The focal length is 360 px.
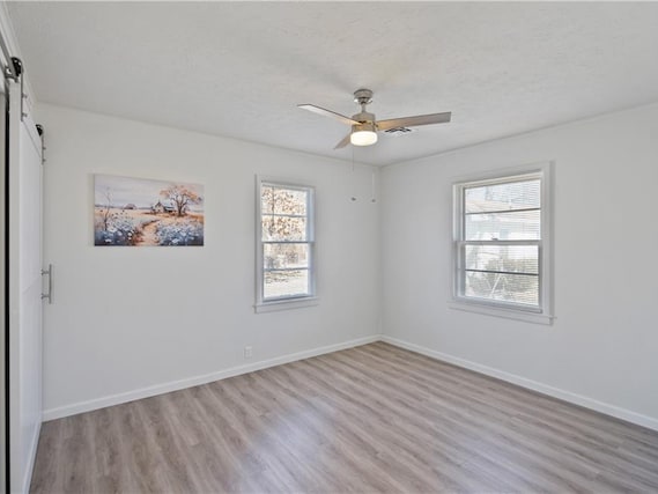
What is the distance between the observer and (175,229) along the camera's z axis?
11.3 ft

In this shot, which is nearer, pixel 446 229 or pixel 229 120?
pixel 229 120

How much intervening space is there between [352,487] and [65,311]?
102 inches

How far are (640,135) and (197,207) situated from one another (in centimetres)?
390

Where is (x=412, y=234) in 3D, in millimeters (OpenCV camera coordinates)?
(1102, -169, 4850)

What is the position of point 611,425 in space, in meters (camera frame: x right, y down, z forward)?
(2.26, 1.43, 2.98)

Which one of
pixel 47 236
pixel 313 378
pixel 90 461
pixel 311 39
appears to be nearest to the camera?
pixel 311 39

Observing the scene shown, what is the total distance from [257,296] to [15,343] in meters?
2.46

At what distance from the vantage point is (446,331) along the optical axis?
4455 mm

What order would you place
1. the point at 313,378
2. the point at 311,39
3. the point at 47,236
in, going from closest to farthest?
the point at 311,39 → the point at 47,236 → the point at 313,378

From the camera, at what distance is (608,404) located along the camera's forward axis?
3.18m

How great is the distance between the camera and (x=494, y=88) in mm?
2615

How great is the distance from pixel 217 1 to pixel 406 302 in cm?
410

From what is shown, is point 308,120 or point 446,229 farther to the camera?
point 446,229

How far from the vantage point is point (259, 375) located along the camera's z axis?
3.90m

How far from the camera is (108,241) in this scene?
309cm

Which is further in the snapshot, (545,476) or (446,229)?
(446,229)

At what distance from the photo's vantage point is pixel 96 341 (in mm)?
3068

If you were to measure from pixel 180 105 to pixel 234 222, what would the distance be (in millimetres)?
1328

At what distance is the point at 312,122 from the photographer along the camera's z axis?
3290mm

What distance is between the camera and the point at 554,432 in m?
2.83

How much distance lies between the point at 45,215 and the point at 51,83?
1.01 m

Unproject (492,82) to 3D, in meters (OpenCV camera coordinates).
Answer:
(1.12, -1.13, 2.52)
